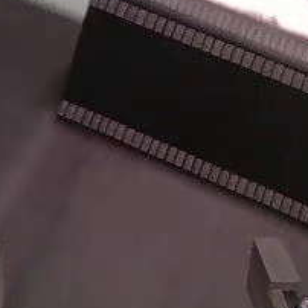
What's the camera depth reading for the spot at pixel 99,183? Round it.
It's 33cm away.
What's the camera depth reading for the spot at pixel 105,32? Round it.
It's 32cm away.
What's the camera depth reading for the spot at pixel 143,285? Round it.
It's 29cm away.
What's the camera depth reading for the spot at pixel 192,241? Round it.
It's 32cm away.
